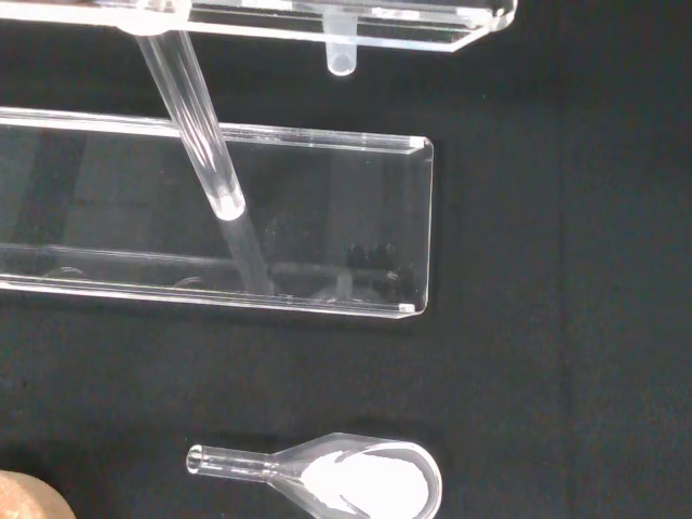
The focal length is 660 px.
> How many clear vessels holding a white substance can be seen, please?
Just one.
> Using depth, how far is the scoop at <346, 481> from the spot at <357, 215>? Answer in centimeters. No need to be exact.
13 cm
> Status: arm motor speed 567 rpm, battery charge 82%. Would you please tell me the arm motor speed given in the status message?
The arm motor speed is given as 567 rpm.
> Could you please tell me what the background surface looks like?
It is a plain, dark, nearly black surface.
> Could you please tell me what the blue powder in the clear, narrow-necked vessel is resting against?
The substance in the clear vessel is actually white rather than blue, and it rests against the vessel's inner wall.
